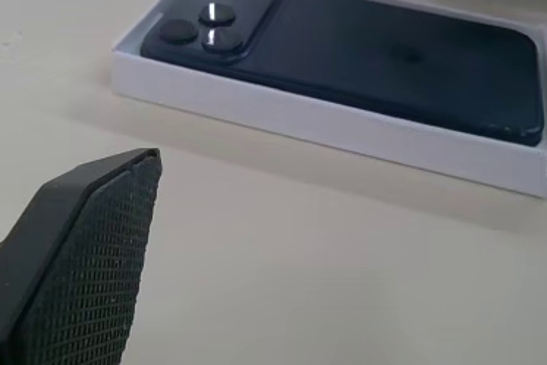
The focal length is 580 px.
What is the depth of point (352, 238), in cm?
19.3
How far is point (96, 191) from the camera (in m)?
0.076
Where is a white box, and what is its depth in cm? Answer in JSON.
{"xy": [506, 164], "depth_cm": 21.0}
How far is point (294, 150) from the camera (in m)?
0.225
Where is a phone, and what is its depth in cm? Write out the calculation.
Pixel: (233, 18)
Edges: (164, 10), (542, 92)
Span in pixels = √((542 - 164)² + (92 - 10)²) = 387 px
True span ≈ 16.3 cm
Distance from the camera = focal length × true span / span in pixels = 580 × 16.3 / 387 = 24.4 cm
